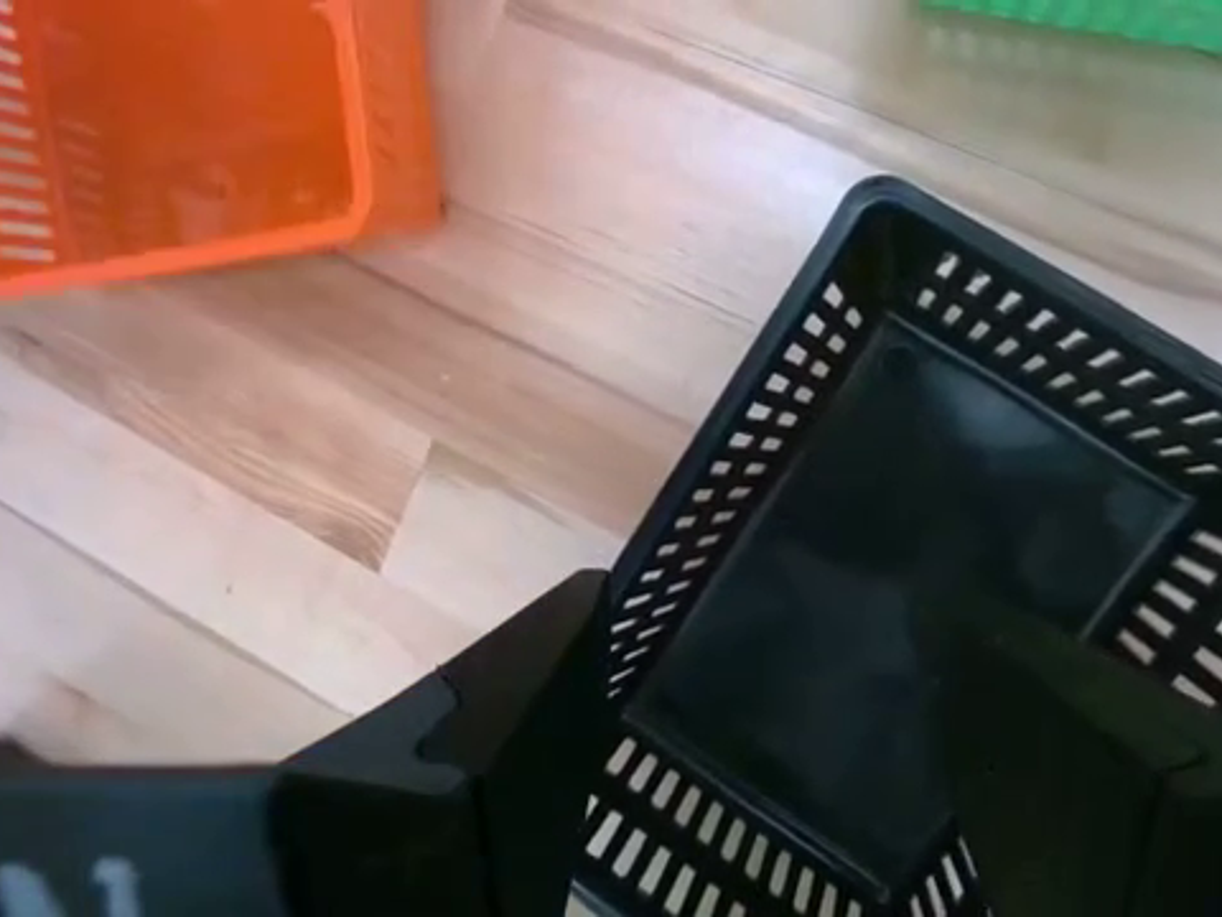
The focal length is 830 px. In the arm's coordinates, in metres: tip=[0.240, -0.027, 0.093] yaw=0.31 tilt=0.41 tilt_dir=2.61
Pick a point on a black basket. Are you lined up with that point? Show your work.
Black basket: at (971, 444)
Going straight down, the gripper lands at: (840, 518)
Gap right in the image ≈ 0.030 m
Gap up in the image ≈ 0.019 m
Image right, in the arm's axes = (cos(yaw), sin(yaw)) = (cos(0.31), sin(0.31)) = (0.952, 0.305)
Image up, in the arm's axes = (-sin(yaw), cos(yaw)) = (-0.305, 0.952)
Move = gap right × image right + gap up × image up = 0.030 × (0.952, 0.305) + 0.019 × (-0.305, 0.952) = (0.023, 0.027) m
New position = tip + move = (0.240, -0.027) + (0.023, 0.027) = (0.263, 0.000) m
Distance to move = √(0.023² + 0.027²) = 0.035 m
Lined up (within 0.02 m)? 0.035 ≥ 0.02, so no
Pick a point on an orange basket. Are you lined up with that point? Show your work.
Orange basket: at (110, 138)
Going straight down, the gripper lands at: (840, 518)
Gap right in the image ≈ -0.219 m
Gap up in the image ≈ 0.108 m
Image right, in the arm's axes = (cos(yaw), sin(yaw)) = (cos(0.31), sin(0.31)) = (0.952, 0.305)
Image up, in the arm's axes = (-sin(yaw), cos(yaw)) = (-0.305, 0.952)
Move = gap right × image right + gap up × image up = -0.219 × (0.952, 0.305) + 0.108 × (-0.305, 0.952) = (-0.241, 0.036) m
New position = tip + move = (0.240, -0.027) + (-0.241, 0.036) = (-0.001, 0.009) m
Distance to move = √((-0.241)² + 0.036²) = 0.244 m
Lined up (within 0.02 m)? 0.244 ≥ 0.02, so no
